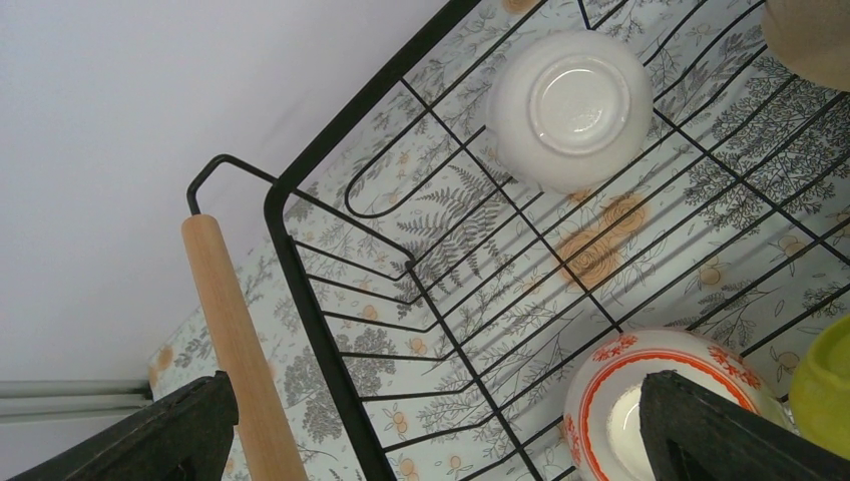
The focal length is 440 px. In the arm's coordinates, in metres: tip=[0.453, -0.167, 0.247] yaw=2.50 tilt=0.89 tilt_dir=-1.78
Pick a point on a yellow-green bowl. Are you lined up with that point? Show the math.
Yellow-green bowl: pixel (819, 396)
Spot straight below the gripper: (580, 396)
Offset right in the image: about 0.098 m
Offset up in the image: about -0.001 m
Image right, in the arm's axes = (cos(yaw), sin(yaw)) = (cos(2.50), sin(2.50)) = (-0.801, 0.598)
Image up, in the arm's axes = (-sin(yaw), cos(yaw)) = (-0.598, -0.801)
Move = offset right * image right + offset up * image up = 0.098 * (-0.801, 0.598) + (-0.001) * (-0.598, -0.801) = (-0.078, 0.059) m
Goal = tip + move = (0.453, -0.167) + (-0.078, 0.059) = (0.375, -0.108) m
Length of the move = sqrt((-0.078)^2 + 0.059^2) = 0.098 m
Lined up (within 0.02 m)? 0.098 >= 0.02, so no
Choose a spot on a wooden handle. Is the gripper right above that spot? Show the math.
Wooden handle: pixel (273, 456)
Spot straight below the gripper: (580, 396)
Offset right in the image: about -0.093 m
Offset up in the image: about -0.021 m
Image right, in the arm's axes = (cos(yaw), sin(yaw)) = (cos(2.50), sin(2.50)) = (-0.801, 0.598)
Image up, in the arm's axes = (-sin(yaw), cos(yaw)) = (-0.598, -0.801)
Move = offset right * image right + offset up * image up = -0.093 * (-0.801, 0.598) + (-0.021) * (-0.598, -0.801) = (0.087, -0.039) m
Goal = tip + move = (0.453, -0.167) + (0.087, -0.039) = (0.540, -0.206) m
Length of the move = sqrt(0.087^2 + (-0.039)^2) = 0.095 m
Lined up (within 0.02 m)? 0.095 >= 0.02, so no
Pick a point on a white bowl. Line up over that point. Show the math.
White bowl: pixel (570, 92)
Spot straight below the gripper: (580, 396)
Offset right in the image: about 0.020 m (measured in the arm's xy plane; from this camera angle, the point appears left of the landing spot)
Offset up in the image: about 0.174 m
Image right, in the arm's axes = (cos(yaw), sin(yaw)) = (cos(2.50), sin(2.50)) = (-0.801, 0.598)
Image up, in the arm's axes = (-sin(yaw), cos(yaw)) = (-0.598, -0.801)
Move = offset right * image right + offset up * image up = 0.020 * (-0.801, 0.598) + 0.174 * (-0.598, -0.801) = (-0.120, -0.127) m
Goal = tip + move = (0.453, -0.167) + (-0.120, -0.127) = (0.333, -0.294) m
Length of the move = sqrt((-0.120)^2 + (-0.127)^2) = 0.175 m
Lined up to begin with (within 0.02 m)? 0.175 >= 0.02, so no
